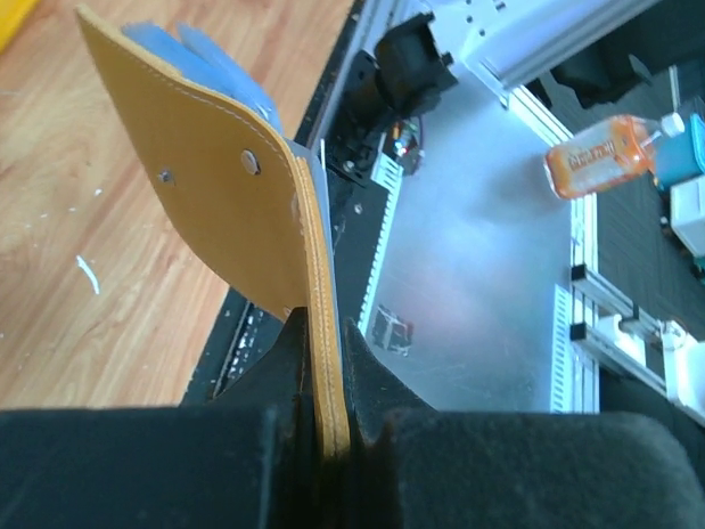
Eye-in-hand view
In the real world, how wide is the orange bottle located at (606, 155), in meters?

0.10 m

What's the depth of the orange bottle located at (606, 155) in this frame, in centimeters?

78 cm

